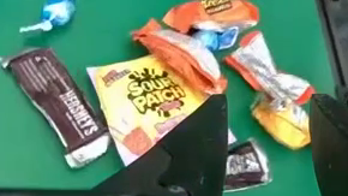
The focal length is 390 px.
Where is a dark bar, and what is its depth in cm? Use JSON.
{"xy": [57, 107], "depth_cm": 23.0}
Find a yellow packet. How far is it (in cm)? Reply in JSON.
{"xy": [142, 98], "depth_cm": 25.2}
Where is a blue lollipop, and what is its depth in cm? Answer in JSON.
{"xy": [61, 10], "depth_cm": 26.1}
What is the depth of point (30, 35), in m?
0.260
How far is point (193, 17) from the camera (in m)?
0.292
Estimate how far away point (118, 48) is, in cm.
28.0
